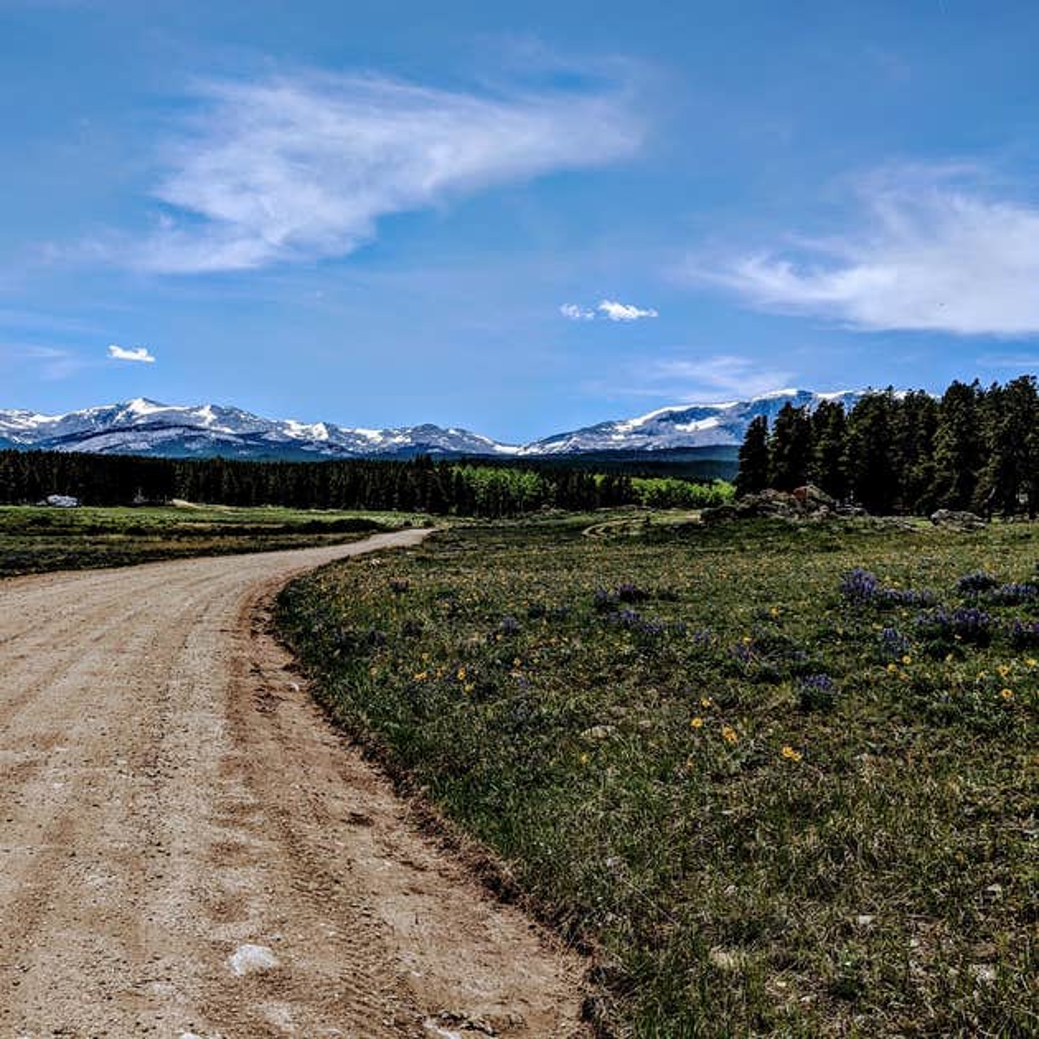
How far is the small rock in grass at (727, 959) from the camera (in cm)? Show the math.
Edge pixels: (709, 958), (745, 962)
Actual span ≈ 29.1 cm
Span in the image = √((745 - 709)² + (962 - 958)²) = 36 px
Focal length ≈ 680 px
Distance = focal length · actual span / span in the image = 680 · 29.1 / 36 = 549.7 cm
